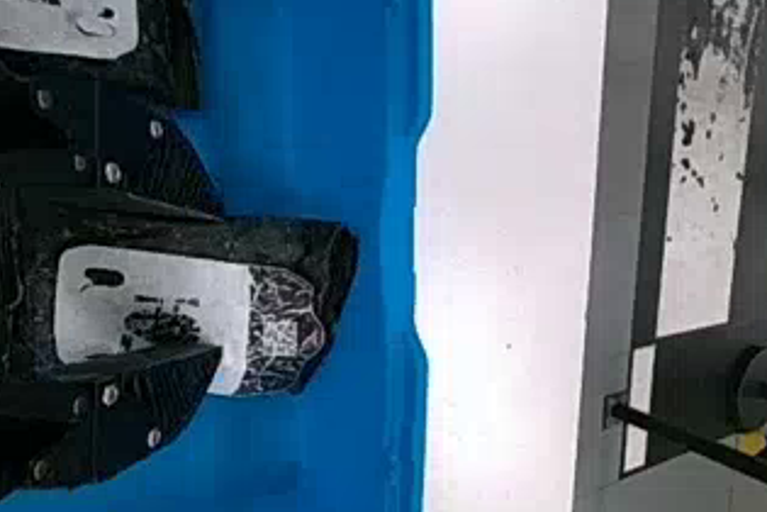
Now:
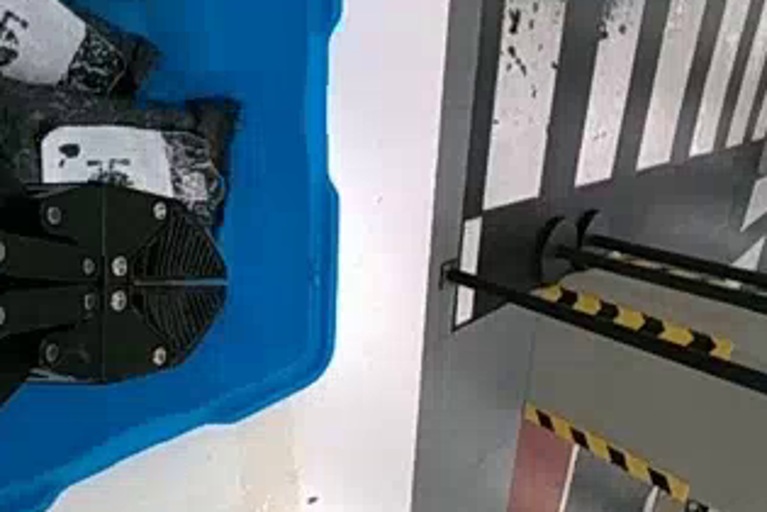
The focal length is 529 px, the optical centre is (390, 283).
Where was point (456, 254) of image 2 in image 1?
[624, 387]
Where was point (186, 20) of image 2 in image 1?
[254, 136]
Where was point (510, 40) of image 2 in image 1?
[683, 152]
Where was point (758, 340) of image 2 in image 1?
out of view
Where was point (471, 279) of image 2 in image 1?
[643, 418]
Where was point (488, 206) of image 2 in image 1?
[662, 332]
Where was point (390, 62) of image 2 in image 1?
[524, 175]
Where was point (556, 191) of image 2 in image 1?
[752, 316]
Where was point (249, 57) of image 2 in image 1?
[323, 174]
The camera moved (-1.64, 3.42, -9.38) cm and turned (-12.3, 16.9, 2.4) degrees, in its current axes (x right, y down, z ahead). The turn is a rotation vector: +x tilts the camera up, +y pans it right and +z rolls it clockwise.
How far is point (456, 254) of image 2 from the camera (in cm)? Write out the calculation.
Match in image 1: (624, 387)
Lens distortion: small
Without the rotation = (624, 387) rotated by (12.3, -16.9, -2.4) degrees = (453, 262)
Parallax in y = 262 - 254 = 8 px, too small to triangulate
Depth by eye ≈ 188.9 cm
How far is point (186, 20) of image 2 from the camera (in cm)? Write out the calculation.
Match in image 1: (254, 136)
Lens distortion: small
Without the rotation = (254, 136) rotated by (12.3, -16.9, -2.4) degrees = (33, -18)
Parallax in x = 33 - 186 = -153 px
Pixels from centre = 33 - 390 = -357 px
Depth = (focal length · move right - pixels from centre · move ahead) / parallax = (529 · (-1.64) - (-357) · (-9.38)) / (-153) = (-867.56 - 3348.66) / (-153) = -4216.22 / (-153) = 27.6 cm
